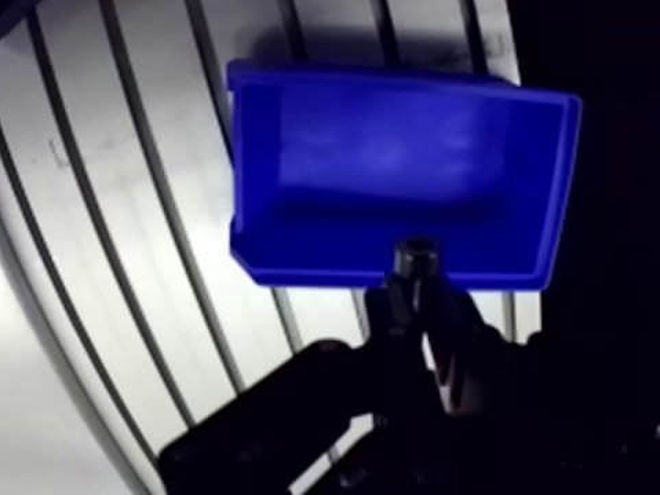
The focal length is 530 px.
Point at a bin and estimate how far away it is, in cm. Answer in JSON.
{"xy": [318, 246], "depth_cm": 28.0}
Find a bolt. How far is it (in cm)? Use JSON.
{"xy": [418, 257], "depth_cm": 16.8}
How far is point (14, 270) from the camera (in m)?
0.325
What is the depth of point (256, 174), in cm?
28.5
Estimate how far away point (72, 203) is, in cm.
31.2
